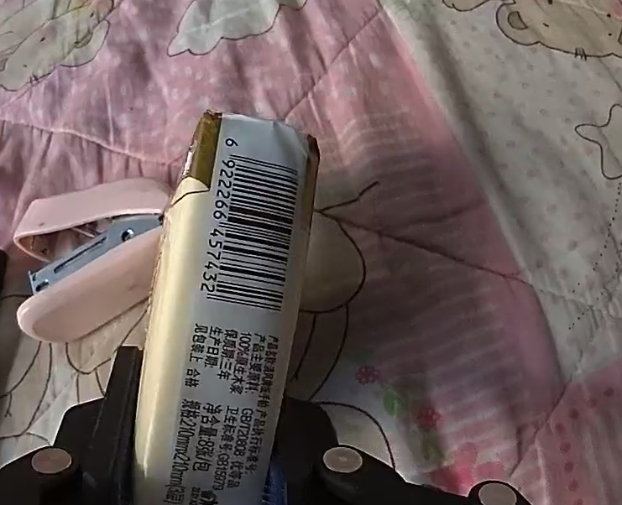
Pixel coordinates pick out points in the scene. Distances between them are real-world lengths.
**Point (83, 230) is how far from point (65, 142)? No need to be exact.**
about 6cm

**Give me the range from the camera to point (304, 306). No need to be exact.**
about 14cm

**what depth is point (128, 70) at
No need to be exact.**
about 20cm

